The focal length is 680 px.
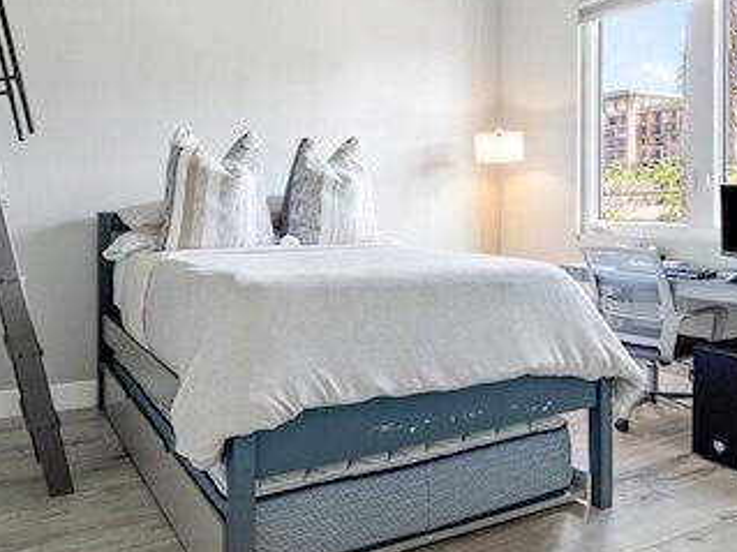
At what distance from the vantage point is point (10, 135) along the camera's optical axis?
3.08 metres

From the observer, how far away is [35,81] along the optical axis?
312cm

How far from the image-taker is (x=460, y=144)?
176 inches

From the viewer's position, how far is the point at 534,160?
436 cm

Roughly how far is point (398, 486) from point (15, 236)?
225cm

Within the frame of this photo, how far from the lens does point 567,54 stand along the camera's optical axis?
162 inches

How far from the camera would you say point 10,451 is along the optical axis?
275cm

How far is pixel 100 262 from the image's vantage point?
3.29 meters

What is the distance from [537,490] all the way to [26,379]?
5.71 feet

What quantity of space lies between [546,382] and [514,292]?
0.31 m

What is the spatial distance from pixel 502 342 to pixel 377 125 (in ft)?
7.80

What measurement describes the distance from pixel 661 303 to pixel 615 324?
28 cm

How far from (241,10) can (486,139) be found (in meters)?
1.66

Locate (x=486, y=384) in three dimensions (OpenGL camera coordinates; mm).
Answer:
(336, -308, -2043)

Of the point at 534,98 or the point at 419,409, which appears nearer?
the point at 419,409

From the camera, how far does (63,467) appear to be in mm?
2361

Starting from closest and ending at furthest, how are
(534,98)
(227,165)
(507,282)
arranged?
(507,282), (227,165), (534,98)

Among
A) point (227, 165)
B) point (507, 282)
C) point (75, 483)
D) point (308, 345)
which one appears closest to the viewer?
point (308, 345)

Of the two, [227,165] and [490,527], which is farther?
[227,165]

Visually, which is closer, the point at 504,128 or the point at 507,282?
the point at 507,282

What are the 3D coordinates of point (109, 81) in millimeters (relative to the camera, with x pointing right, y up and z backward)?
(-1295, 972, -3273)

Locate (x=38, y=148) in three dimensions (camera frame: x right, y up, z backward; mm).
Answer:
(-1585, 611, -3141)

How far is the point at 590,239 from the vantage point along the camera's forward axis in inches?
161
